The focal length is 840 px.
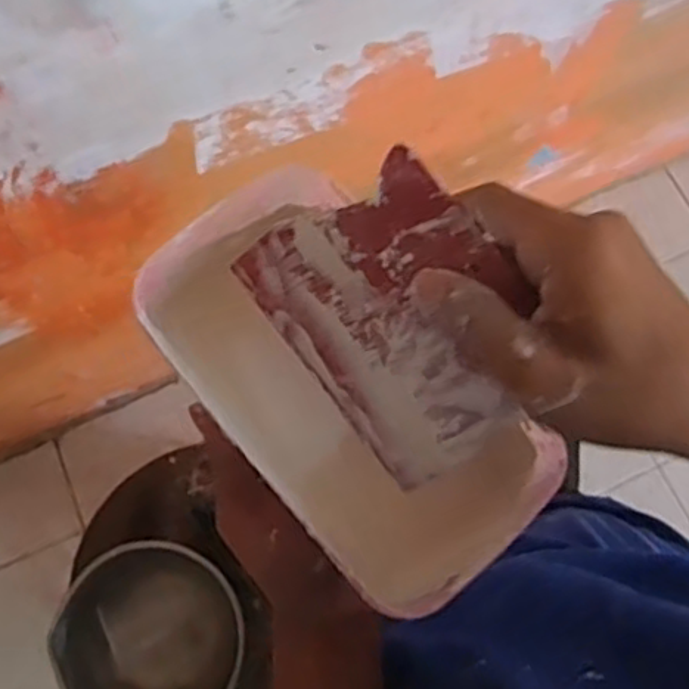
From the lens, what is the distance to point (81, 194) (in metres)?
0.721

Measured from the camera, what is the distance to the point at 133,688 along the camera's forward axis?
0.898 m

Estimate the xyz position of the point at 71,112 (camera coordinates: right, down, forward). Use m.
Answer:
(-0.201, -0.171, 0.598)

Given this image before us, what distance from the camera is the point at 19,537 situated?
1.391 meters

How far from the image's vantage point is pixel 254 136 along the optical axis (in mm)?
750

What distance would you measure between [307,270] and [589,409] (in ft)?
0.428

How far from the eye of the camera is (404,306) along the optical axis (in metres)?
0.337

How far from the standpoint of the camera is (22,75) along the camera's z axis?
540mm

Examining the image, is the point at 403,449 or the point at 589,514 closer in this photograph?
the point at 403,449

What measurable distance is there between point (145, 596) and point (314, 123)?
53.5cm

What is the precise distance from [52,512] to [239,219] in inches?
45.46

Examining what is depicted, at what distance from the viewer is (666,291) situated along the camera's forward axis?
0.292 meters

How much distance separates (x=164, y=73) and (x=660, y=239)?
119.1 cm

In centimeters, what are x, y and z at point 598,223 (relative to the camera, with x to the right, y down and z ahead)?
(8.6, -4.1, 28.4)

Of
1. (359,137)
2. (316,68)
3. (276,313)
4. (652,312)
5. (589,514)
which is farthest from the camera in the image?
(359,137)

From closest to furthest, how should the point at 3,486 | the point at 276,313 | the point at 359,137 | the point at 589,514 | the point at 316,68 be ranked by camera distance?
1. the point at 276,313
2. the point at 589,514
3. the point at 316,68
4. the point at 359,137
5. the point at 3,486

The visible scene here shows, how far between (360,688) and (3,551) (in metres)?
1.125

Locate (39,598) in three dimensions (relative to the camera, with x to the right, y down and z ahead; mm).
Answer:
(-493, 405, 1388)

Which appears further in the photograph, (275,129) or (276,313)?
(275,129)

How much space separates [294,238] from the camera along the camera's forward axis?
348 mm

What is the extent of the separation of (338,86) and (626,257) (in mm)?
503

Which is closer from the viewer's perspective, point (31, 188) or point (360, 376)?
point (360, 376)

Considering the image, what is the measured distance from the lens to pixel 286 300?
365mm
